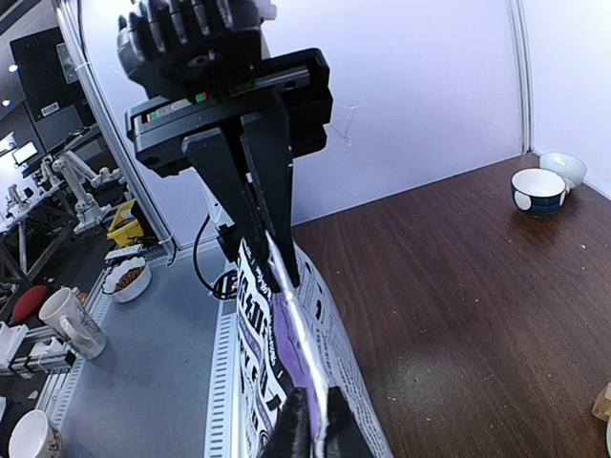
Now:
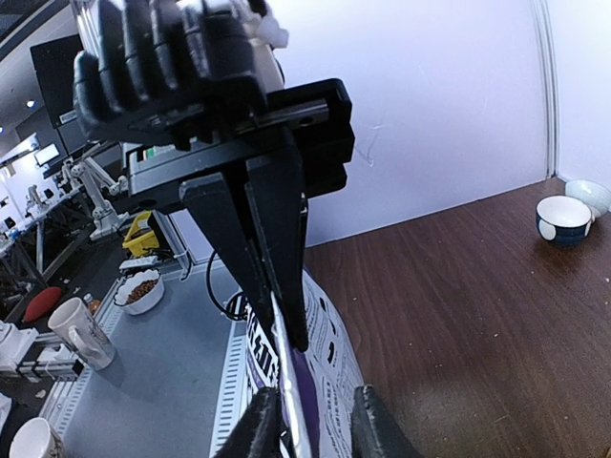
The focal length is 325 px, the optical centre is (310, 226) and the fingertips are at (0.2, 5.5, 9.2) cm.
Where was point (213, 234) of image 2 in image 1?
[214, 181]
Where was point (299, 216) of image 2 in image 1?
[287, 165]
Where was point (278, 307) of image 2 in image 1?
[273, 241]
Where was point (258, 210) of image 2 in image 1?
[252, 158]
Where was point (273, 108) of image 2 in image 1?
[262, 74]
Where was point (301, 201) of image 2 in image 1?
[288, 153]
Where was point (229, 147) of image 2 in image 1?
[225, 106]
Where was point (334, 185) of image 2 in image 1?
[316, 144]
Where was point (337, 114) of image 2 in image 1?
[317, 78]
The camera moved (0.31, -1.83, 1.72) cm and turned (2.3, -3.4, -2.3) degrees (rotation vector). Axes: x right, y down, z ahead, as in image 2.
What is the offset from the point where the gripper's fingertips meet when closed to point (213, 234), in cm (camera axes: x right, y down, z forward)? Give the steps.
In image 1: (214, 181)
Lens distortion: small
With the camera's turn undone = (214, 181) rotated by (-2.3, 3.4, 2.3) degrees = (237, 191)
Disparity in y = 191 - 234 = -43 px
Pixels from centre = 191 - 226 = -35 px
Depth = (focal length · move down - pixels from centre · move ahead) / disparity = (325 · (-1.83) - (-35) · 1.72) / (-43) = (-594.75 - (-60.2)) / (-43) = -534.55 / (-43) = 12.4 cm
Right of the camera = (x - centre x) · depth / focal length = (213 - 310) · 12.4 / 325 = -3.7 cm
Down from the camera = (y - centre y) · depth / focal length = (234 - 226) · 12.4 / 325 = 0.3 cm
From the fingertips = (right, down, depth) - fingertips = (-3.7, 0.3, 12.4) - (0.2, 5.5, 9.2) = (-3.9, -5.2, 3.2) cm
Would closing now pinch that exact spot? no
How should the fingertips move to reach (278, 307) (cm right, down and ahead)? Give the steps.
In image 1: (273, 241)
Lens distortion: small
With the camera's turn undone = (273, 241) rotated by (-2.3, 3.4, 2.3) degrees = (292, 253)
Disparity in y = 253 - 307 = -54 px
Pixels from centre = 253 - 226 = 27 px
Depth = (focal length · move down - pixels from centre · move ahead) / disparity = (325 · (-1.83) - 27 · 1.72) / (-54) = (-594.75 - 46.44) / (-54) = -641.19 / (-54) = 11.9 cm
Right of the camera = (x - centre x) · depth / focal length = (278 - 310) · 11.9 / 325 = -1.2 cm
Down from the camera = (y - centre y) · depth / focal length = (307 - 226) · 11.9 / 325 = 3.0 cm
From the fingertips = (right, down, depth) - fingertips = (-1.2, 3.0, 11.9) - (0.2, 5.5, 9.2) = (-1.4, -2.5, 2.7) cm
Would closing now pinch that exact spot? no
